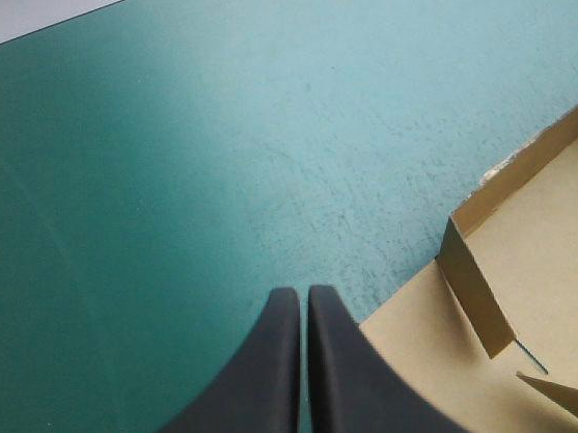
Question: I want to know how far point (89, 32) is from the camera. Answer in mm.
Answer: 537 millimeters

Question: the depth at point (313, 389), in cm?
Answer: 10 centimeters

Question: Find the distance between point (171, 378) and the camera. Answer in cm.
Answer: 41 centimeters

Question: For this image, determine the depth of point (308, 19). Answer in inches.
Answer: 20 inches

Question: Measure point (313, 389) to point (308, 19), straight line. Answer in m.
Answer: 0.48 meters

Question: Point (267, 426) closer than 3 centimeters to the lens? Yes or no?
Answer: no

